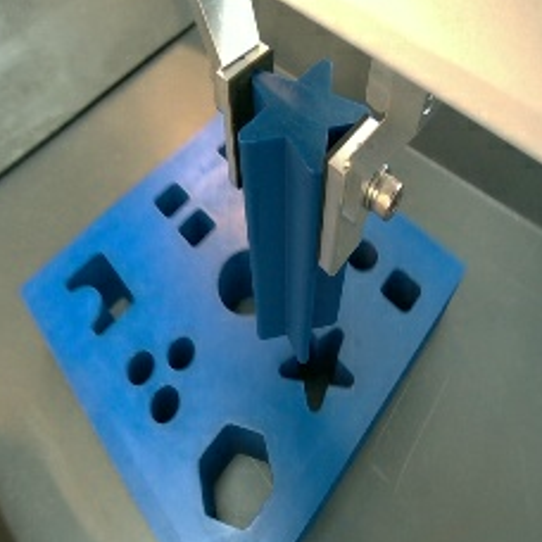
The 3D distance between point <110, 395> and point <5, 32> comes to 347 millimeters.
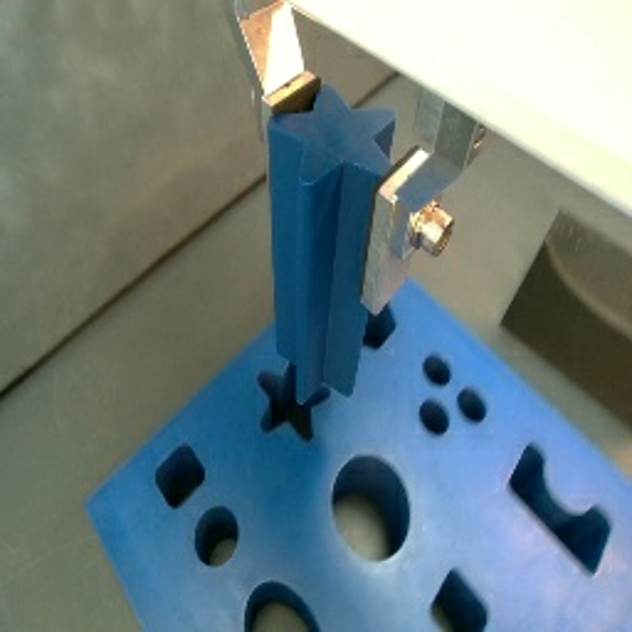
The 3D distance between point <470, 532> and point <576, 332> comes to 166 millimeters.
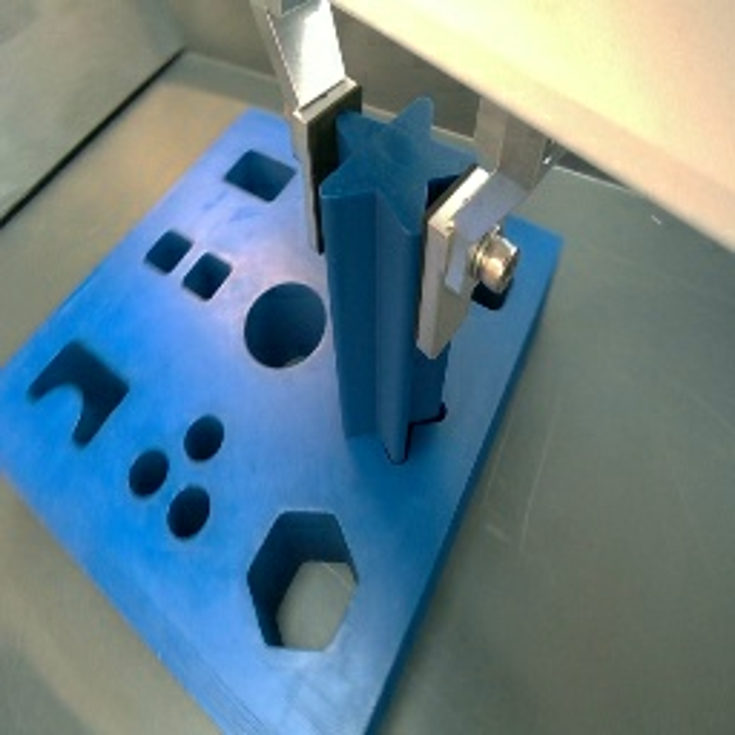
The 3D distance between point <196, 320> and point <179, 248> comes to 58 millimeters.
